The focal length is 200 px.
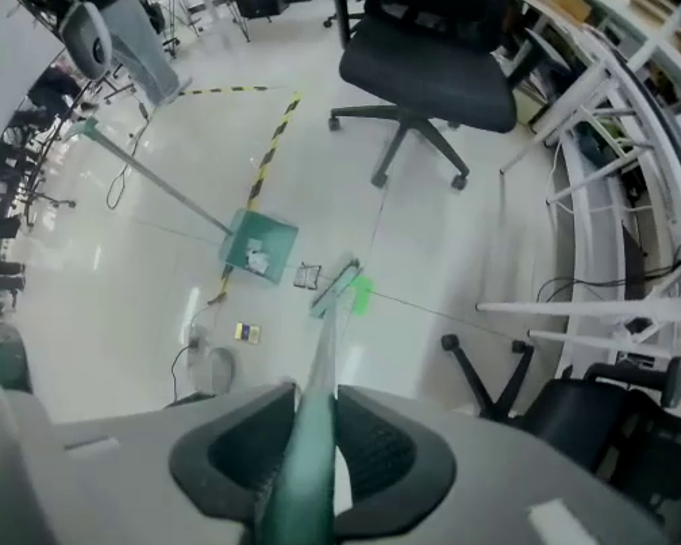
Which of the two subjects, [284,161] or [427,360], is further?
[284,161]

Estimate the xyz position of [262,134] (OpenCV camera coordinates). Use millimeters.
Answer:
(-373, -706, 886)

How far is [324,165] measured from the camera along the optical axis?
2.821 ft

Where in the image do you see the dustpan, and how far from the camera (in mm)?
(260, 246), 773 mm

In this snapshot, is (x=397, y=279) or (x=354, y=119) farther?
(x=354, y=119)

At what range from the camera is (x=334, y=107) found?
919mm

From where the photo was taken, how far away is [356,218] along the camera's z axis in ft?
2.707

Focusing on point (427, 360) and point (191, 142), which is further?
point (191, 142)

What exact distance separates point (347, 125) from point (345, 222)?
1.735ft

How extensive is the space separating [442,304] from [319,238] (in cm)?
56.0

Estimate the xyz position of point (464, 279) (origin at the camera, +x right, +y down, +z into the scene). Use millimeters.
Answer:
(518, 22, 801)

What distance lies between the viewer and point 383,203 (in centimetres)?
83.8

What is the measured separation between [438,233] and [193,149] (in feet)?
4.305

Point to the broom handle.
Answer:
(311,406)

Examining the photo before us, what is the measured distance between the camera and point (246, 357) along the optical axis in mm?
731

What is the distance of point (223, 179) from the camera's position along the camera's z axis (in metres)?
0.843

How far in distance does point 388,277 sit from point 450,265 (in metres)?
0.274

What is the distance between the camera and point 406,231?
32.36 inches

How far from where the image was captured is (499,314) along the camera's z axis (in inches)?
30.87
